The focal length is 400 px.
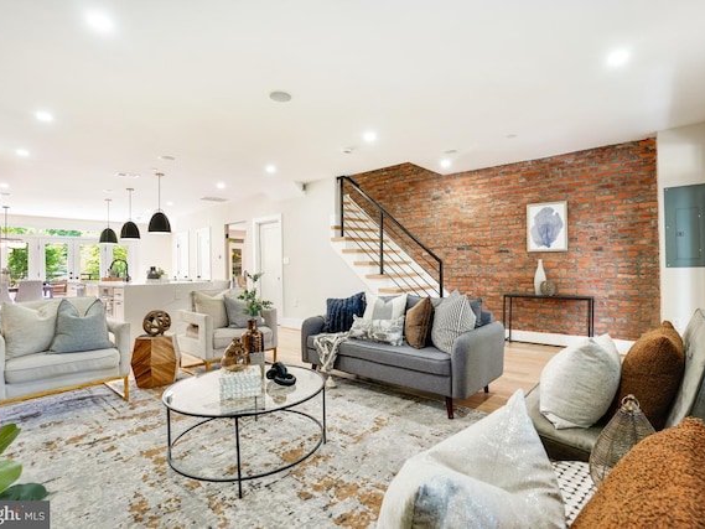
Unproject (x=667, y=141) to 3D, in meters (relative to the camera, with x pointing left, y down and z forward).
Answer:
(-3.38, -1.32, 4.20)

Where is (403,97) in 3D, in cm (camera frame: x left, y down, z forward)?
(-44, -144, 343)

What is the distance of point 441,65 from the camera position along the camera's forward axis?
289 cm

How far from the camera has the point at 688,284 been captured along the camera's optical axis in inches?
160

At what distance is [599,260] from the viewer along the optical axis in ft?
16.4

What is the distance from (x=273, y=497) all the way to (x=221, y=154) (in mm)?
4272

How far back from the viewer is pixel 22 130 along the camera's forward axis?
164 inches

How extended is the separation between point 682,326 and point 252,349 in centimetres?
439

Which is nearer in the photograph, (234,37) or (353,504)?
(353,504)

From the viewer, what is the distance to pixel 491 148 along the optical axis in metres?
4.91

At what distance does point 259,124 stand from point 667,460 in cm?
414

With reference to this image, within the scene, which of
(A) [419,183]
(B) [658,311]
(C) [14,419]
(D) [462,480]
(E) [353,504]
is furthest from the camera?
(A) [419,183]

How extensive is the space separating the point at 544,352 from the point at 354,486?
12.4ft

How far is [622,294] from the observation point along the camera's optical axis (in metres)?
4.85

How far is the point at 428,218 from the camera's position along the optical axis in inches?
264

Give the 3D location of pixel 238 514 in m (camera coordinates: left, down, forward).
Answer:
(0.53, 1.17, 1.87)

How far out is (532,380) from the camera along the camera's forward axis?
12.6 ft

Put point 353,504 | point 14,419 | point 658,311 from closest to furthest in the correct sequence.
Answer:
point 353,504 → point 14,419 → point 658,311

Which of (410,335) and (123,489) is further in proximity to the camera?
(410,335)

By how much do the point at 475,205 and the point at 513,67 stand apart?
10.9 feet

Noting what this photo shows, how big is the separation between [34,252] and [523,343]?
1187cm

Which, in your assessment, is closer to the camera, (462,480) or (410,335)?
(462,480)

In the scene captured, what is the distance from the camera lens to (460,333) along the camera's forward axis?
309cm
